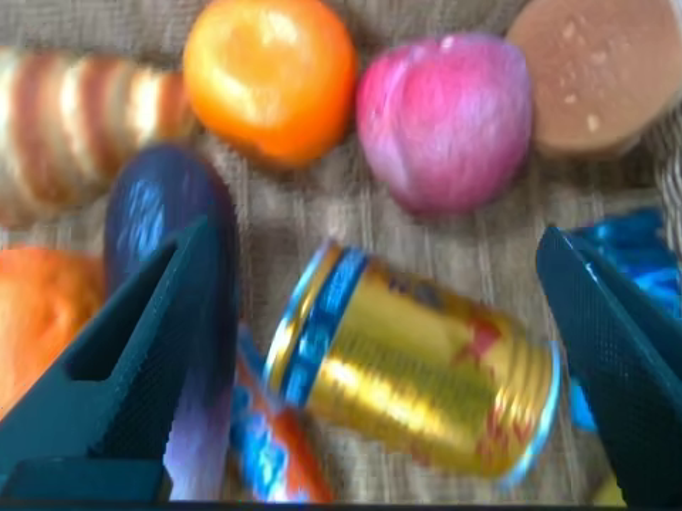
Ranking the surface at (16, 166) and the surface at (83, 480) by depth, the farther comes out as the surface at (16, 166).
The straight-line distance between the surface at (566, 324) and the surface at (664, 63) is 131 mm.
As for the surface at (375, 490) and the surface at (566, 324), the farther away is the surface at (375, 490).
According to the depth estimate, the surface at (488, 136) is 169 mm from the camera.
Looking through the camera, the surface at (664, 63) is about 177 mm away.
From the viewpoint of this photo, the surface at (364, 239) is 225 mm away.
